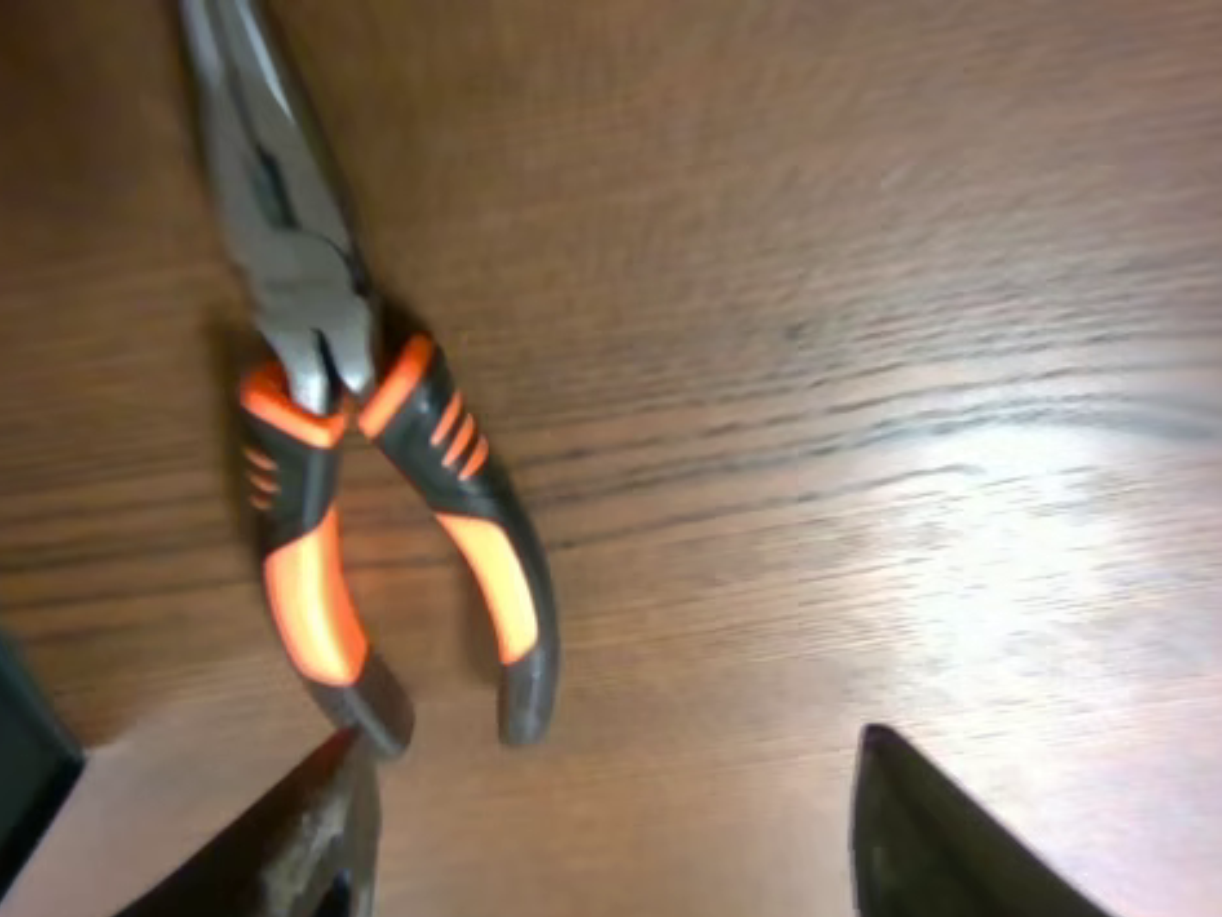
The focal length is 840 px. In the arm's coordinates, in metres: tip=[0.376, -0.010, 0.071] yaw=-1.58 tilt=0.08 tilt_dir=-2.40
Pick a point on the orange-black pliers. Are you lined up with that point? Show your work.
Orange-black pliers: pixel (350, 378)
Spot straight below the gripper: (606, 449)
Error right in the picture: about -0.043 m
Error up in the picture: about 0.022 m
Picture right, in the arm's axes = (cos(yaw), sin(yaw)) = (cos(-1.58), sin(-1.58)) = (-0.009, -1.000)
Picture up, in the arm's axes = (-sin(yaw), cos(yaw)) = (1.000, -0.009)
Move = error right * picture right + error up * picture up = -0.043 * (-0.009, -1.000) + 0.022 * (1.000, -0.009) = (0.022, 0.043) m
Goal = tip + move = (0.376, -0.010) + (0.022, 0.043) = (0.398, 0.033) m
Length of the move = sqrt(0.022^2 + 0.043^2) = 0.048 m
Lined up (within 0.02 m)? 0.048 >= 0.02, so no
